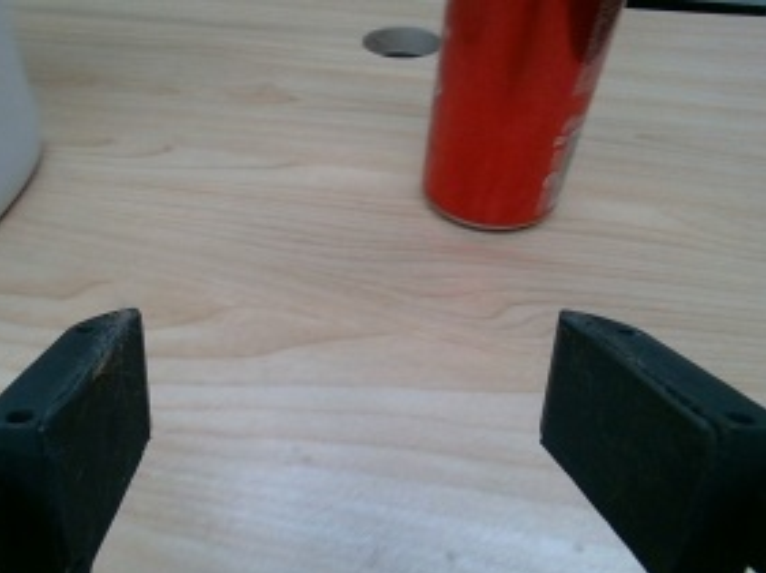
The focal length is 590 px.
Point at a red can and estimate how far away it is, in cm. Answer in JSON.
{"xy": [527, 47], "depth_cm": 18.5}
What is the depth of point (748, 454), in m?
0.068
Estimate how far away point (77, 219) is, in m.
0.252
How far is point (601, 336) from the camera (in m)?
0.090
